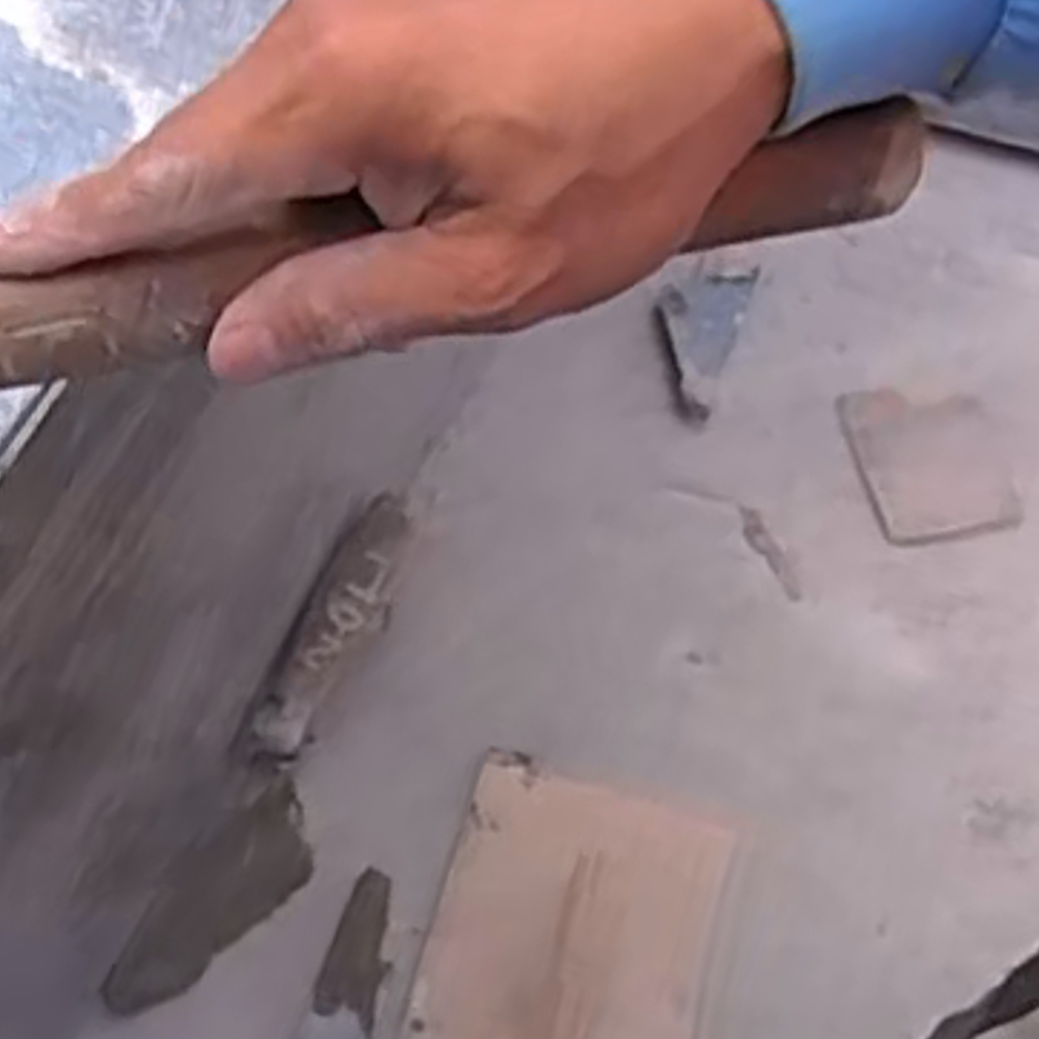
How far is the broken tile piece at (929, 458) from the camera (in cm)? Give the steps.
Opposite edges: (853, 467), (1013, 467)
Physical size ≈ 8.5 cm
Size in the image = 1013 - 853 = 160 px
Focal length ≈ 1640 px
Distance = focal length · physical size / size in the image = 1640 · 8.5 / 160 = 87.1 cm
